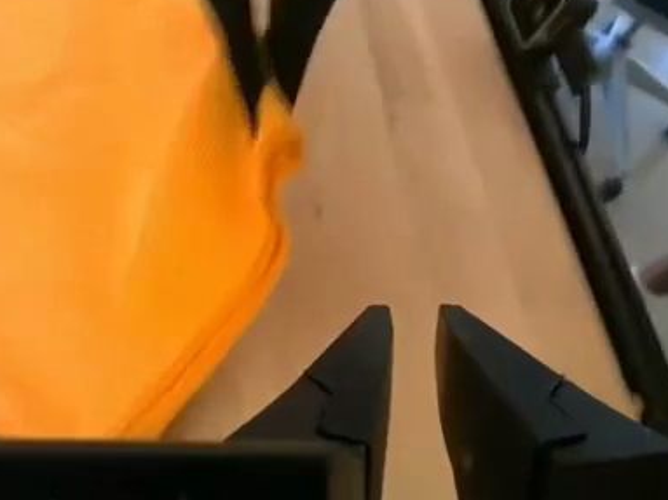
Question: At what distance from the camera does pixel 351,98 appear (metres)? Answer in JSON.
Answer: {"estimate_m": 0.317}

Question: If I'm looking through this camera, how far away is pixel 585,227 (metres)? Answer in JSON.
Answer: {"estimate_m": 0.310}

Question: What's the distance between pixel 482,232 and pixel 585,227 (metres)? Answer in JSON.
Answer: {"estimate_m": 0.064}

